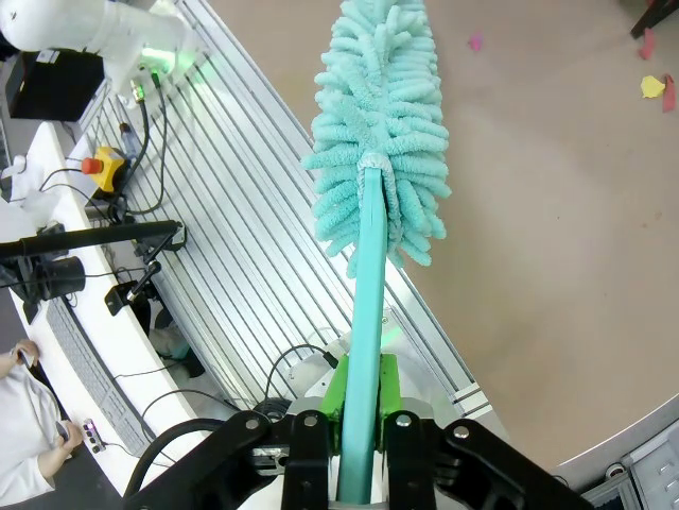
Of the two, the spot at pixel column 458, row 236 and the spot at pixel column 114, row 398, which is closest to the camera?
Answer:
spot at pixel column 458, row 236
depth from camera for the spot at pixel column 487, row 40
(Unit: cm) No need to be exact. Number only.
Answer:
34
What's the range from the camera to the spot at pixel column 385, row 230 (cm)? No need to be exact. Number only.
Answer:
14
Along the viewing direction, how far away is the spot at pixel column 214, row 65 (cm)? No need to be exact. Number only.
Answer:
62
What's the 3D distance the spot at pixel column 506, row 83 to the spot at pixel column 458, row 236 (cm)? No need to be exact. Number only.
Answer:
17
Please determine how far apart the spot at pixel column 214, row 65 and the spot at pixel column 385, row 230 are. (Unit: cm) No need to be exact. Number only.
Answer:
63
